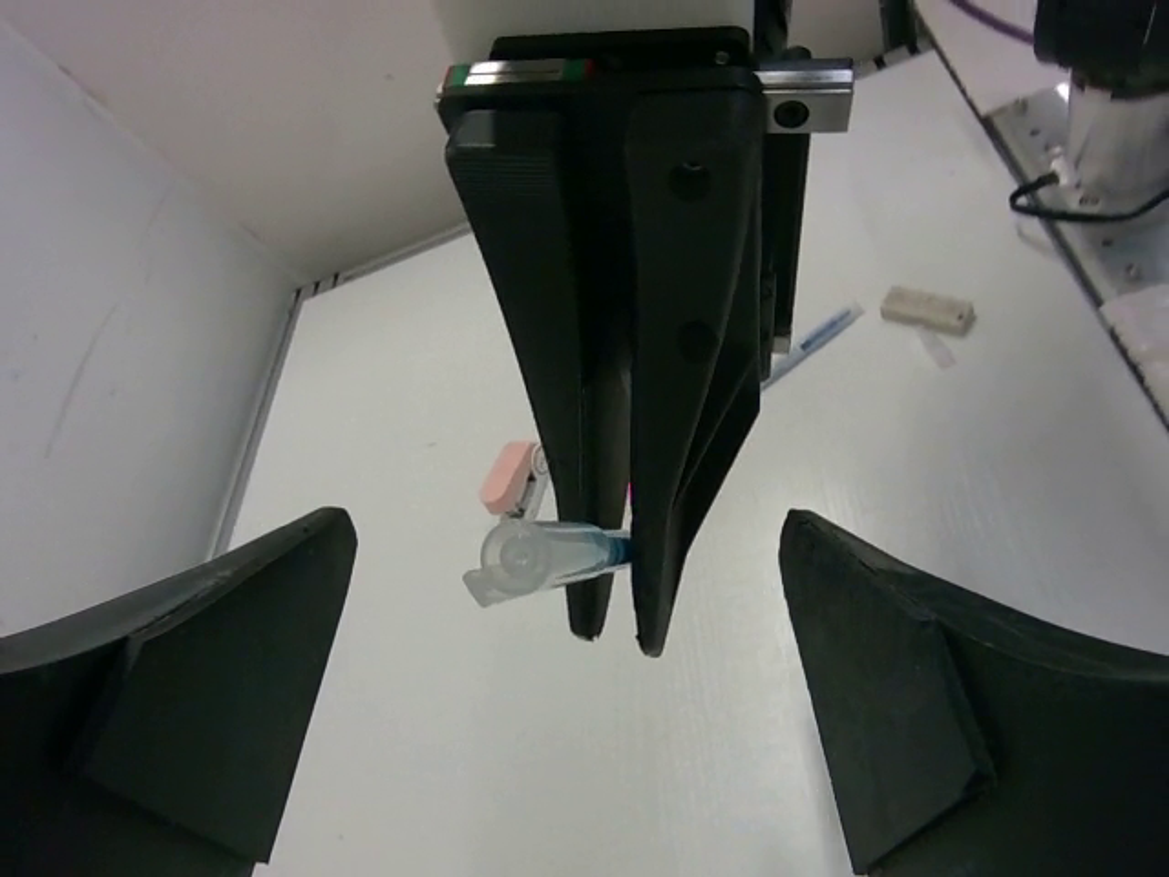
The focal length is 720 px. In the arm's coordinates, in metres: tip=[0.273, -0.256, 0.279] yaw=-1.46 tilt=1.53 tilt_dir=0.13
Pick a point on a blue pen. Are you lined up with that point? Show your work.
Blue pen: pixel (842, 318)
Where the gripper would land, going straight down: (594, 560)
Gap right in the picture ~ 0.073 m
Gap up in the picture ~ 0.292 m
Picture right, in the arm's axes = (cos(yaw), sin(yaw)) = (cos(-1.46), sin(-1.46)) = (0.111, -0.994)
Picture up, in the arm's axes = (-sin(yaw), cos(yaw)) = (0.994, 0.111)
Move = gap right * picture right + gap up * picture up = 0.073 * (0.111, -0.994) + 0.292 * (0.994, 0.111) = (0.298, -0.040) m
Goal = tip + move = (0.273, -0.256) + (0.298, -0.040) = (0.571, -0.296) m
Distance to move = sqrt(0.298**2 + (-0.040)**2) = 0.301 m
Lined up (within 0.02 m)? 0.301 >= 0.02, so no
